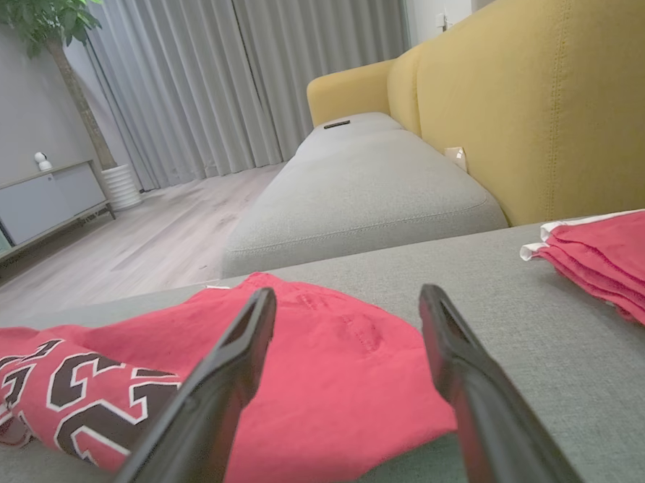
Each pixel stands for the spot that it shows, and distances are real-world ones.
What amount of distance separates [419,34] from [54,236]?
3.341 metres

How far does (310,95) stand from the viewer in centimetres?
290.1

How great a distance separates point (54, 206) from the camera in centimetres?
251.2

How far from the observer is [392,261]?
0.399 m

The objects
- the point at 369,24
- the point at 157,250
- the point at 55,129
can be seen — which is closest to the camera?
the point at 157,250

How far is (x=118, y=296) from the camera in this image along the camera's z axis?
1.511m

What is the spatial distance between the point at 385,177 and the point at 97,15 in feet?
13.477

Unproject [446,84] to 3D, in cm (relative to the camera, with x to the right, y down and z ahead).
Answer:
(35.3, -44.5, 102.4)

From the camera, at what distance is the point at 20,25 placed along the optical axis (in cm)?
277.5

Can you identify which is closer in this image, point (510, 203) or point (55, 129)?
point (510, 203)

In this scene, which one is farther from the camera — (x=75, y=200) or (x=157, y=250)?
(x=75, y=200)

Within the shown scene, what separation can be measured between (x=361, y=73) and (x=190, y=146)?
211.5cm

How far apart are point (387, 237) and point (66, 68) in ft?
11.834

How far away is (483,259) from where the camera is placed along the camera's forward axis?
35.8 cm

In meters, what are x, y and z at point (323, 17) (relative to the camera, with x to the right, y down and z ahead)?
(0.015, -2.077, 3.439)

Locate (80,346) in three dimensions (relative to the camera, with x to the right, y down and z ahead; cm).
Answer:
(-17.2, 7.5, 25.5)

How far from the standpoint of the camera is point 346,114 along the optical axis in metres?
2.861

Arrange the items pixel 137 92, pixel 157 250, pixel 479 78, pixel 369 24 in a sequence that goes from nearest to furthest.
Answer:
pixel 479 78 → pixel 157 250 → pixel 369 24 → pixel 137 92

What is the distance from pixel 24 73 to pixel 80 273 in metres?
2.111

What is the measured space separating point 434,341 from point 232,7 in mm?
4110

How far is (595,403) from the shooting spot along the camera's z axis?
0.183 meters

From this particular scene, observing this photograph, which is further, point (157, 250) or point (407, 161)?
point (157, 250)

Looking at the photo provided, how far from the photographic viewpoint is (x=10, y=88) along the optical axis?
2.794 meters
